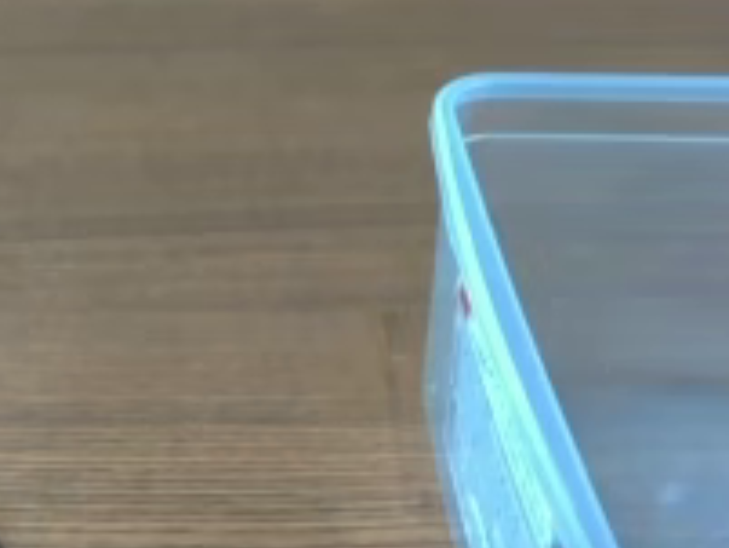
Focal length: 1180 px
I'm checking: the point at column 393, row 114 further than 47 inches from the camera?
Answer:
no
Estimate the camera's range to the point at column 136, row 59. In inches, please.
Answer:
20.3 inches
Depth to the point at column 1, row 56, please. In inches, please.
Answer:
19.9 inches
What's the distance between the point at column 1, row 56 and the point at column 259, row 16, in inches?
Answer:
5.0 inches
nearer the camera? the point at column 259, row 16 or the point at column 81, row 357
Answer:
the point at column 81, row 357
Estimate the true distance between the point at column 310, row 96 and the point at column 136, row 59. In inches, please.
Answer:
3.2 inches
